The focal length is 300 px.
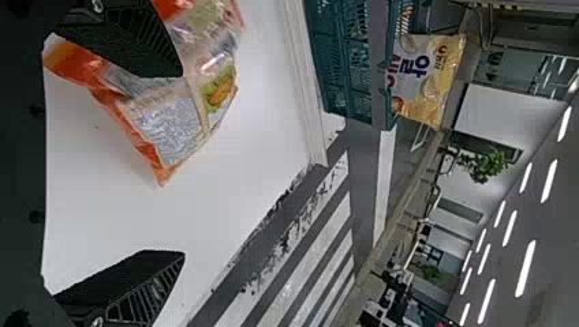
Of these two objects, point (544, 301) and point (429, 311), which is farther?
point (429, 311)

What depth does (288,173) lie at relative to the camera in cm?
66.8

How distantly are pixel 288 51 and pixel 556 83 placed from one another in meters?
10.123

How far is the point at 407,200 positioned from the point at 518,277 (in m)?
2.526

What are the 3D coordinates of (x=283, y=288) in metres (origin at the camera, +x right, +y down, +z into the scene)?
(-0.108, 1.262, 2.954)

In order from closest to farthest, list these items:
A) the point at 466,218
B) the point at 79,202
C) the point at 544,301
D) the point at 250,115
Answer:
the point at 79,202
the point at 250,115
the point at 544,301
the point at 466,218

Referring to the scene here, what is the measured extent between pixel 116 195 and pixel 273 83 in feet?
0.978

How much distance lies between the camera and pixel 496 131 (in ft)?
29.271

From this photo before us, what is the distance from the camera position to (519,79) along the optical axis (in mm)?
8077

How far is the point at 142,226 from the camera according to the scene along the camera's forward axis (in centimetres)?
39.8

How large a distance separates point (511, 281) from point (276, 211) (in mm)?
6468

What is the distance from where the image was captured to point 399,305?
865.4cm

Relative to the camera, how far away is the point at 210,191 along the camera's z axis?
1.592ft

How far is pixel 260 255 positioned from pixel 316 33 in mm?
2038

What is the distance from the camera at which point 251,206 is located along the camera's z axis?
0.598 meters

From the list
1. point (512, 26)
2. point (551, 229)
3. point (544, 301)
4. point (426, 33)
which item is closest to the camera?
point (426, 33)

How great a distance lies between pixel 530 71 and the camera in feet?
25.876

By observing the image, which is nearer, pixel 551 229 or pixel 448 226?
pixel 551 229

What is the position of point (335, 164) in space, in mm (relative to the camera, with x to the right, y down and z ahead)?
(397, 19, 2875)

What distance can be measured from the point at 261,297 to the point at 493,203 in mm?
10062

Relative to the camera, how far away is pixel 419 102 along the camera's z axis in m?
0.589

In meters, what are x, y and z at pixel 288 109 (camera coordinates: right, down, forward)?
(-0.010, -0.103, 0.579)

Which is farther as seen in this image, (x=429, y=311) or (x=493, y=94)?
(x=493, y=94)
